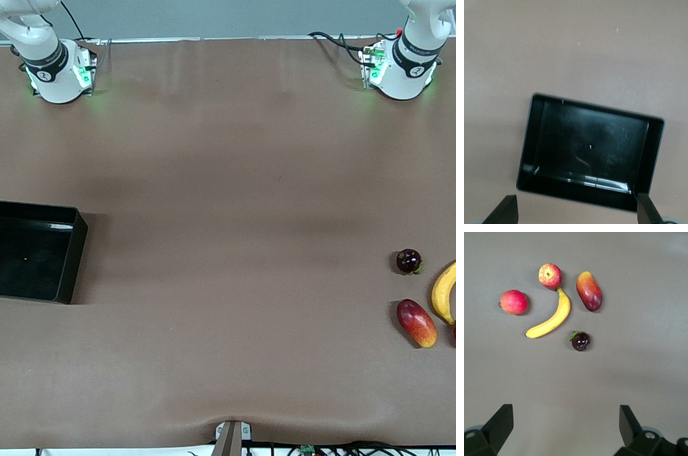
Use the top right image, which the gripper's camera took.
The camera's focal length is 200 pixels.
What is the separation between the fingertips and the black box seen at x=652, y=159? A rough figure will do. 38 cm
